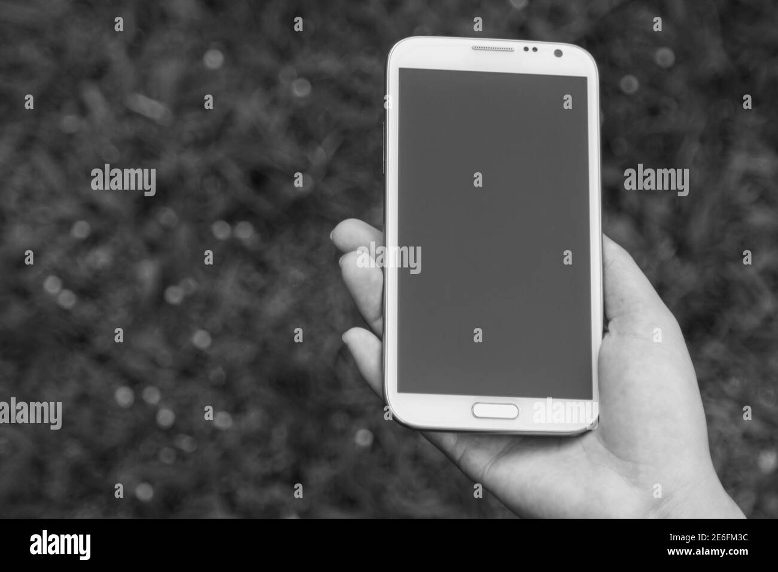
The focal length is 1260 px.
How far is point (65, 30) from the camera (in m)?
0.572
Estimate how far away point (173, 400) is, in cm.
54.4
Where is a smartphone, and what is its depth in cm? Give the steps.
Position in the image: (492, 236)
Edge pixels: (489, 39), (495, 429)
Span in the image = sqrt((495 - 489)**2 + (429 - 39)**2) = 390 px
Physical span ~ 14.8 cm
Depth = focal length * physical span / span in the image = 1260 * 14.8 / 390 = 47.8 cm
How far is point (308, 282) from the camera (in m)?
0.561
